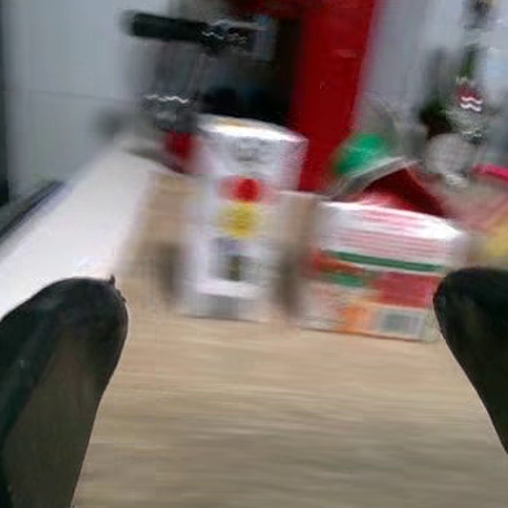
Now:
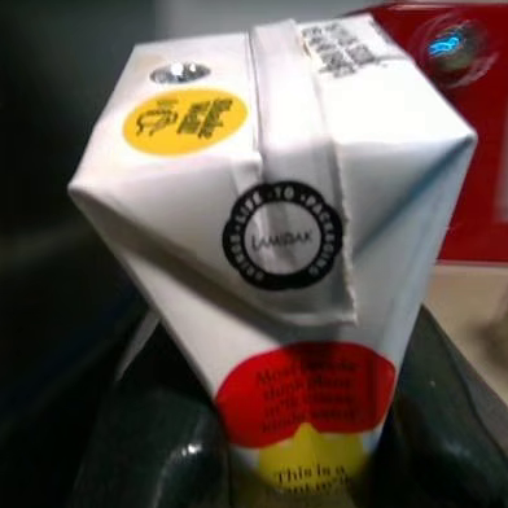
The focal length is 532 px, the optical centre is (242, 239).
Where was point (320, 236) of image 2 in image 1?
moved
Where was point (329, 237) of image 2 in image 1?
moved
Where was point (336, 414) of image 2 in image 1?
moved
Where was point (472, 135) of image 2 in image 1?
moved
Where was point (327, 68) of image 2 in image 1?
moved
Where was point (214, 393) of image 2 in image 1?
moved
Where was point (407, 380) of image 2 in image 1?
on the gripper
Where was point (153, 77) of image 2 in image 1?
moved
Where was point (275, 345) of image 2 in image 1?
out of view
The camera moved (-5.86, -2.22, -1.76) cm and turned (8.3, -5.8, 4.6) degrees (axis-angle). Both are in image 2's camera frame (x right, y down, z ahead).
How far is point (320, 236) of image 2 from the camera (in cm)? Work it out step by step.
Same point in image 1: it moved, so can't triangulate
Depth by eye ≈ 5.5 cm
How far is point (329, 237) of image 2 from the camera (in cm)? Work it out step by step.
Same point in image 1: it moved, so can't triangulate
Depth by eye ≈ 5.5 cm
